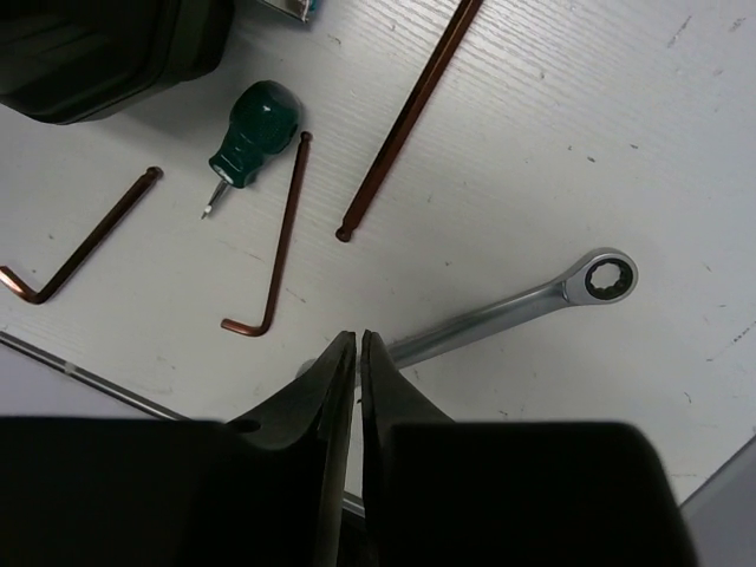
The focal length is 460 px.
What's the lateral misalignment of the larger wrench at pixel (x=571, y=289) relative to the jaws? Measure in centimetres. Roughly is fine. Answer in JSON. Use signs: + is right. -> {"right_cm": 12}
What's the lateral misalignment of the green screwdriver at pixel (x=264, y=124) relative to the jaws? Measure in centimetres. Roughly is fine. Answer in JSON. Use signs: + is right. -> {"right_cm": -5}
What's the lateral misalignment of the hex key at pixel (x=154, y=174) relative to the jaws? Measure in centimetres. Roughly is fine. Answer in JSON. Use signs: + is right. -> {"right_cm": -14}
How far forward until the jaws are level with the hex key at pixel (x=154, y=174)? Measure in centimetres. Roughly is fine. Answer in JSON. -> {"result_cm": 16}
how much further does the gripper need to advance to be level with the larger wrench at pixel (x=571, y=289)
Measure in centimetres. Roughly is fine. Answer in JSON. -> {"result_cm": 9}
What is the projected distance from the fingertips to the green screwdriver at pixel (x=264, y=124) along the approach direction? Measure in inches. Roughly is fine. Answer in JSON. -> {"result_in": 5}
